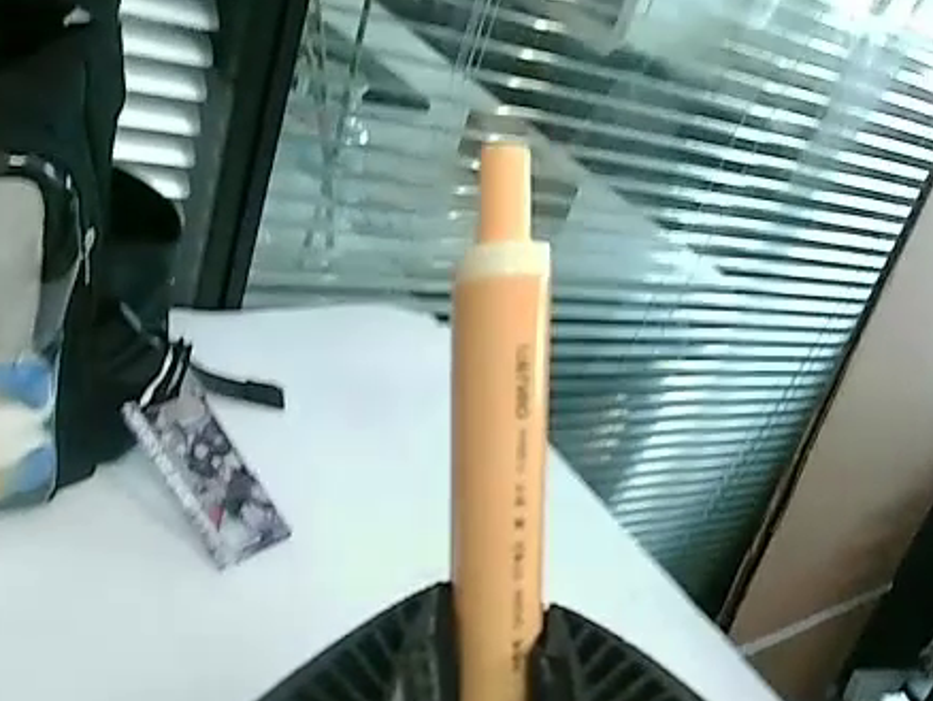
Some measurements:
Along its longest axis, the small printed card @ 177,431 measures 93 mm.
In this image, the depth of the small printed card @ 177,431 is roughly 508 mm.
